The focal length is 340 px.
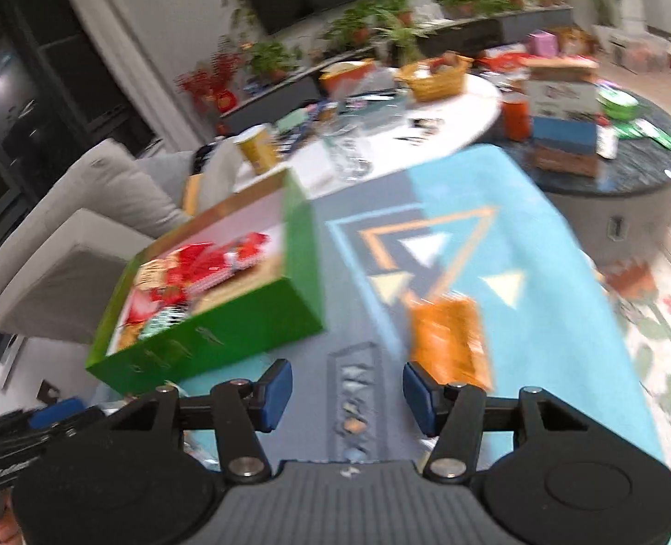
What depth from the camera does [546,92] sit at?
0.453 m

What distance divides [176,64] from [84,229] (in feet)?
7.151

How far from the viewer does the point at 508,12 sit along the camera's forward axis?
1578 mm

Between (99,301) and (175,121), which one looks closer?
(99,301)

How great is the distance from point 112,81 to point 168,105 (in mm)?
471

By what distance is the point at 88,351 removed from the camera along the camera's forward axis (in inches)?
43.81

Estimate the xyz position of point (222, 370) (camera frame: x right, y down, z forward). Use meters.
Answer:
(-0.109, 0.093, 0.307)

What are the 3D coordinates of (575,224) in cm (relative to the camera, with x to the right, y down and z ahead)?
(47.8, -10.2, 56.0)

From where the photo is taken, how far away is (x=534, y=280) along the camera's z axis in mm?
229

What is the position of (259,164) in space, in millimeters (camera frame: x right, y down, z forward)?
(-203, -289, 875)

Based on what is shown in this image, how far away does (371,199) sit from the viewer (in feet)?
1.300

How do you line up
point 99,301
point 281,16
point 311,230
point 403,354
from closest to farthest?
point 403,354 < point 311,230 < point 99,301 < point 281,16

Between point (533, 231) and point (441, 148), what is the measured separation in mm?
405

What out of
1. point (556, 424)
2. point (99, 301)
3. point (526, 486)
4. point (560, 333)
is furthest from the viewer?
point (99, 301)

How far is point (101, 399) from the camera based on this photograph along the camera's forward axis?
364mm

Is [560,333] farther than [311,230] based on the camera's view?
No

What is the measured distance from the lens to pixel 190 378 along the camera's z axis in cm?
31.7

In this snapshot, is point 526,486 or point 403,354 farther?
point 403,354

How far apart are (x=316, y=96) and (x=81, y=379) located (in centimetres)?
208.8

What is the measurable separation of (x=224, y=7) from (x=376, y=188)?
230.3cm

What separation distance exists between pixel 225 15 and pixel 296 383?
2493mm

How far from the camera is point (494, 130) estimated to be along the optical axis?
25.87 inches

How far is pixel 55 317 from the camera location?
23.74 inches
